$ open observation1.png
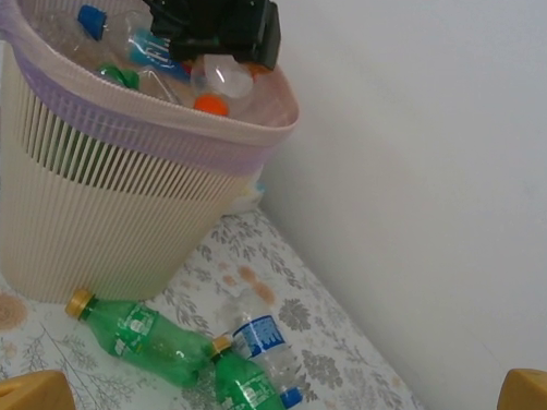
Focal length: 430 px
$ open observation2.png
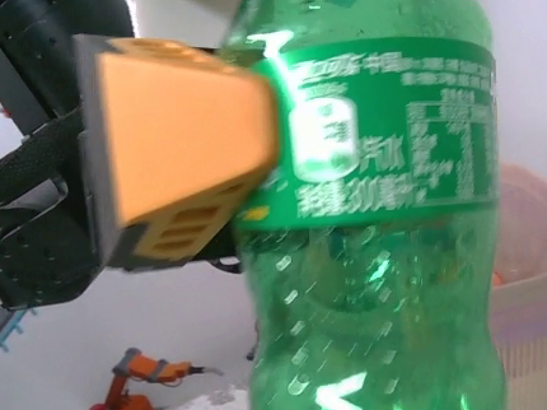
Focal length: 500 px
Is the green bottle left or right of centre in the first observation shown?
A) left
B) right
A) left

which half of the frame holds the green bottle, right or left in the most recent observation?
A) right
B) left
A) right

